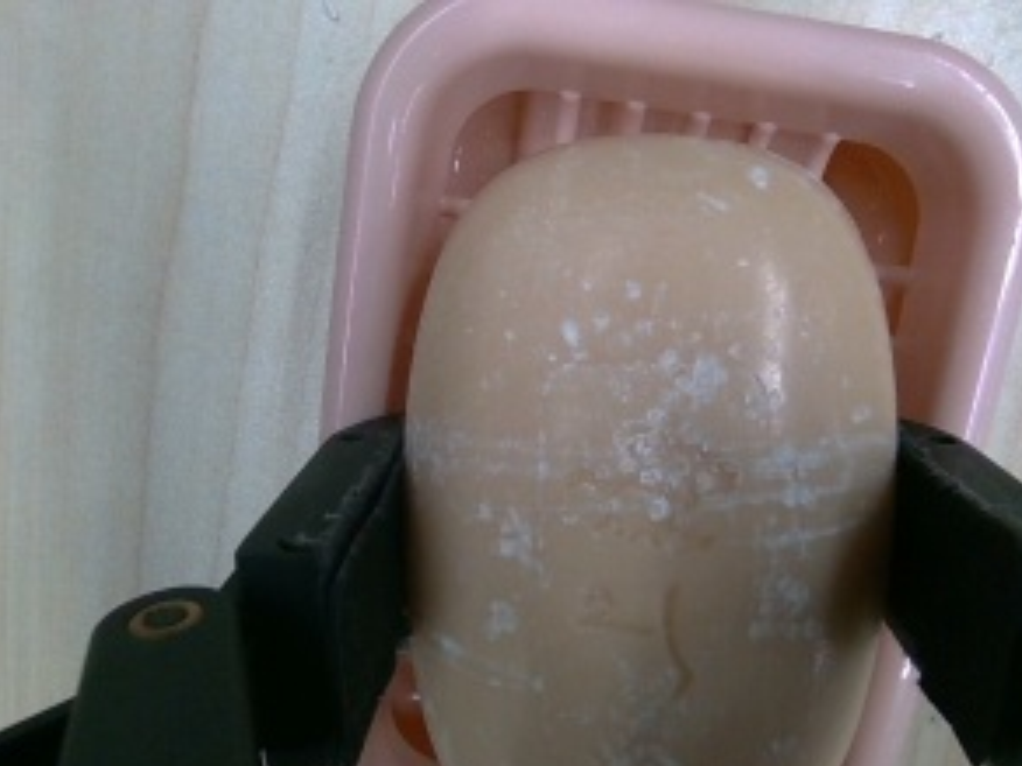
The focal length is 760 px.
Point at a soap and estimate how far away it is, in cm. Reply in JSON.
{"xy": [652, 473], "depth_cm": 7.3}
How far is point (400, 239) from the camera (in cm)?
8.5
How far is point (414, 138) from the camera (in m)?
0.088
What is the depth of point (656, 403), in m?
0.072
